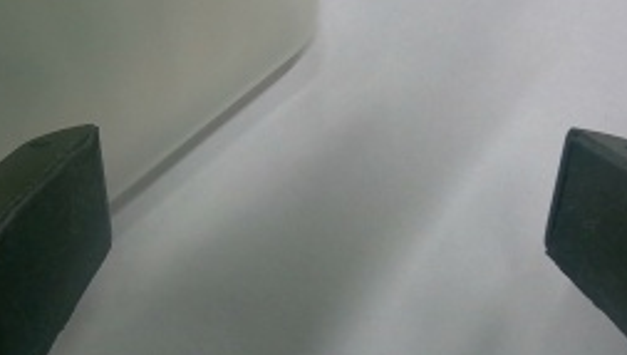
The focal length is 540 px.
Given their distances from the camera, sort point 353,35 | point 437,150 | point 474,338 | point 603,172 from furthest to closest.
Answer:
point 353,35 → point 437,150 → point 474,338 → point 603,172

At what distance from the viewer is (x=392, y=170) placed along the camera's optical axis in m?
0.134

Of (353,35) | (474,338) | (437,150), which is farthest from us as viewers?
(353,35)

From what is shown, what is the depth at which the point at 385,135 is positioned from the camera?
0.140 m

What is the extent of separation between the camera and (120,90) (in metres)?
0.101

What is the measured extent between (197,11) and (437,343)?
0.273 feet

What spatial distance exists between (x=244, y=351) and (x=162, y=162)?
0.175ft

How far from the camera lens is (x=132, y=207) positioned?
0.131 metres

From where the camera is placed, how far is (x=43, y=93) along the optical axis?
0.081 metres

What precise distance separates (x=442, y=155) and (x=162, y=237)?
7.2cm

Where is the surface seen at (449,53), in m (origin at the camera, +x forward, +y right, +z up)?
(0.155, 0.039, 0.035)

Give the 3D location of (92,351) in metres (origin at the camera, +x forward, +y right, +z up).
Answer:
(0.113, -0.047, -0.037)

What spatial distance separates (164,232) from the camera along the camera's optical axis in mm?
127

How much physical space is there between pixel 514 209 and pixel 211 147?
7.6 centimetres

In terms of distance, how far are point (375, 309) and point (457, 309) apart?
17mm

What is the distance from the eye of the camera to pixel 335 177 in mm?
134

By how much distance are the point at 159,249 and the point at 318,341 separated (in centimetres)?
4.3

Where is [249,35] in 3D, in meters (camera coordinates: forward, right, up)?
(0.127, -0.015, 0.034)

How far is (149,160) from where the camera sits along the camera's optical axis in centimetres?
13.0

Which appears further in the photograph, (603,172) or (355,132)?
(355,132)

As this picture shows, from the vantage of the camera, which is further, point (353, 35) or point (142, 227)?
point (353, 35)

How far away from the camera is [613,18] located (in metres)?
0.160
